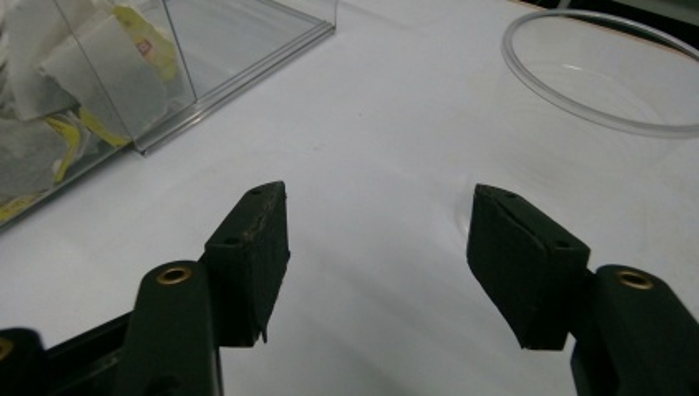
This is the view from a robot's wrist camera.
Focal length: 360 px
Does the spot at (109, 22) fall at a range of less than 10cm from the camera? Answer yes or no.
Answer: No
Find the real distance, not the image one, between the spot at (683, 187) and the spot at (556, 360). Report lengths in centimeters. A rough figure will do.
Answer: 15cm
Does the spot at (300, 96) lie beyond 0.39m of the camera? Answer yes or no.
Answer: No
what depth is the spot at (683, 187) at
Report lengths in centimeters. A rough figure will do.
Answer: 22cm
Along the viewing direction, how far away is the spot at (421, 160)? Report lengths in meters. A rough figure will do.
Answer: 0.22m
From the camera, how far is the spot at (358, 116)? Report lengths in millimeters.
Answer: 237mm
